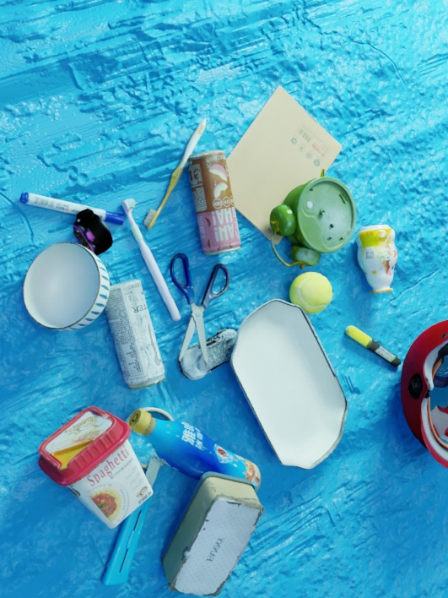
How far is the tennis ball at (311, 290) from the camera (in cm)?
119.2
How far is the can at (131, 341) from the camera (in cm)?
107.6
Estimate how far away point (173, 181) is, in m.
1.127
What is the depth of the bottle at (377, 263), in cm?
124.8
